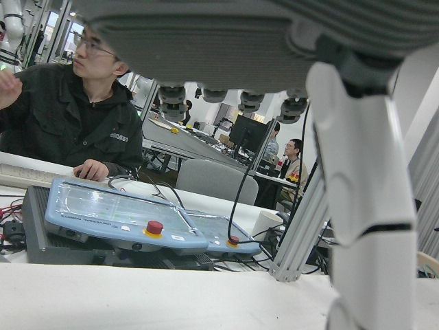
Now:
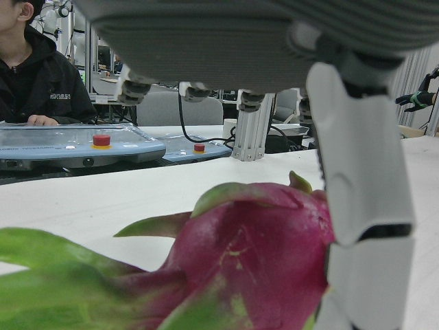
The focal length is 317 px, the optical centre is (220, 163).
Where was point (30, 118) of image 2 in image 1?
[87, 163]
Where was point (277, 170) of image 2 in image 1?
[310, 302]
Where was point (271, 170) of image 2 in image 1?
[304, 301]
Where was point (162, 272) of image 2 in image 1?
out of view
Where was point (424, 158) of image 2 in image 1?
out of view
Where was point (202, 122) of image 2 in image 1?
[235, 198]
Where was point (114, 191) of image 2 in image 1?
[158, 299]
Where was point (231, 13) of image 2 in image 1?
moved
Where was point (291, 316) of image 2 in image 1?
out of view
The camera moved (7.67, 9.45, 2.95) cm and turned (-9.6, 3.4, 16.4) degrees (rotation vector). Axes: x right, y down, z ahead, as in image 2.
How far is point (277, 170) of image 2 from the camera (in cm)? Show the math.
In image 1: (310, 302)
Lens distortion: small
Without the rotation = (310, 302) rotated by (9.6, -3.4, -16.4) degrees = (312, 216)
Parallax in y = 216 - 170 = 46 px
Pixels from centre = 216 - 163 = 53 px
Depth = (focal length × move down - pixels from centre × move ahead) / parallax = (317 × 9.45 - 53 × 2.95) / 46 = (2995.65 - 156.35) / 46 = 2839.3 / 46 = 61.7 cm
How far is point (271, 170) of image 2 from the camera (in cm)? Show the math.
In image 1: (304, 301)
Lens distortion: small
Without the rotation = (304, 301) rotated by (9.6, -3.4, -16.4) degrees = (307, 216)
Parallax in y = 216 - 170 = 46 px
Pixels from centre = 216 - 163 = 53 px
Depth = (focal length × move down - pixels from centre × move ahead) / parallax = (317 × 9.45 - 53 × 2.95) / 46 = (2995.65 - 156.35) / 46 = 2839.3 / 46 = 61.7 cm
